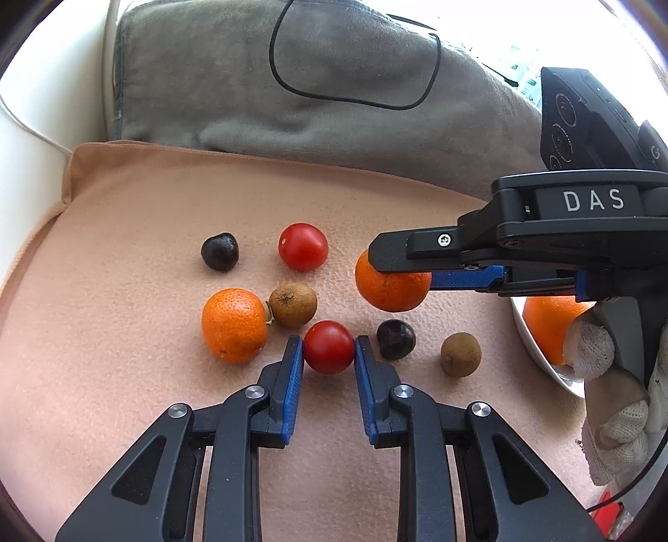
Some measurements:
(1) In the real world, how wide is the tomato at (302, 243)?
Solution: approximately 3.3 cm
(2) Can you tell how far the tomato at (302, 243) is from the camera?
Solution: approximately 16.0 cm
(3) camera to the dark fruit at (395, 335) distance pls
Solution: approximately 13.9 cm
